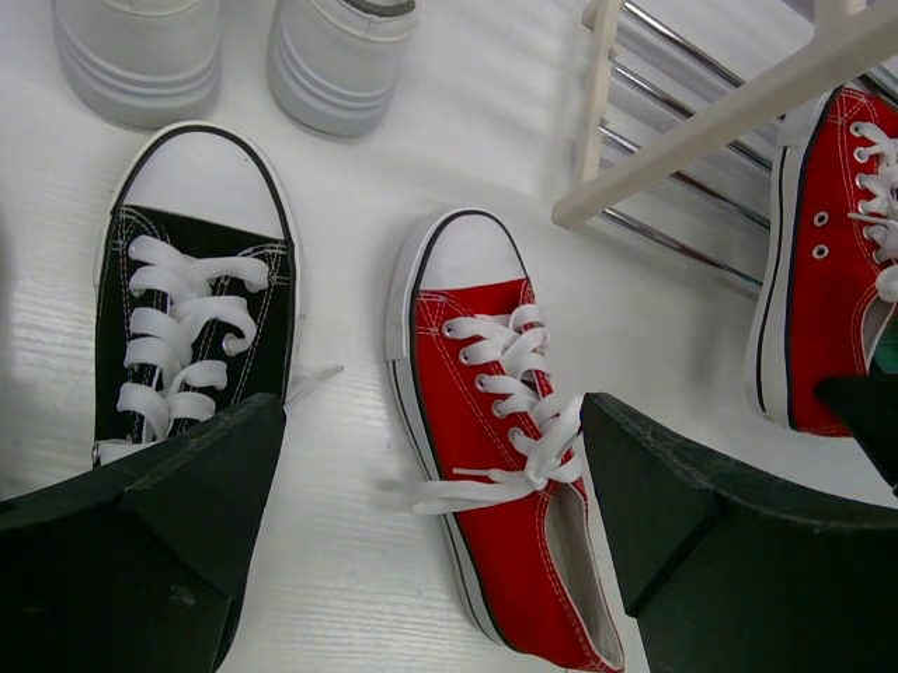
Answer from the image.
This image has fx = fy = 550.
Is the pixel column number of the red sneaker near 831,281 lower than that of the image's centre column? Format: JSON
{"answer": "no"}
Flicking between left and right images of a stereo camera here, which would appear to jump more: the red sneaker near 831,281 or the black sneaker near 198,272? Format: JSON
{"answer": "the black sneaker"}
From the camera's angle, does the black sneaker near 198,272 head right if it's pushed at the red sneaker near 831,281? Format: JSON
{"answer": "yes"}
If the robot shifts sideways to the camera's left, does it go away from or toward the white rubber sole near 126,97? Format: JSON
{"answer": "toward"}
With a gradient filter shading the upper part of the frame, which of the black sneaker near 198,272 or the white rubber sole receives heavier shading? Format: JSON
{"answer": "the white rubber sole"}
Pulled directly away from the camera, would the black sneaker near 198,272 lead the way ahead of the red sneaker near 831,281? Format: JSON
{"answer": "no"}
